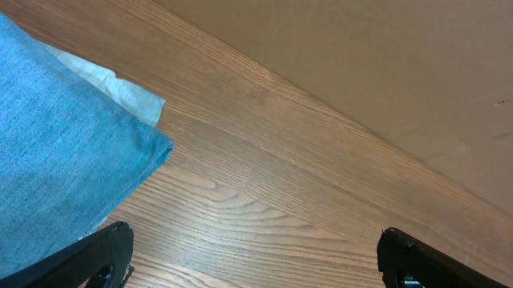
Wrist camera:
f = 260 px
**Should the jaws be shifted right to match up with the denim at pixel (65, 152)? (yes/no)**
no

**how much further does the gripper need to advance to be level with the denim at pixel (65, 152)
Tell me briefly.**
17.1 centimetres forward.

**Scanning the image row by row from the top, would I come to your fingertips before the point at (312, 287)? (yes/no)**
Yes.

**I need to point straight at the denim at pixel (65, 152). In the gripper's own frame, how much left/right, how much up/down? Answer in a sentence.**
Shift 20.3 centimetres left and 5.6 centimetres down.

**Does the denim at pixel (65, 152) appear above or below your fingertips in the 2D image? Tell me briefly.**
The denim at pixel (65, 152) appears above the fingertips in the 2D image.

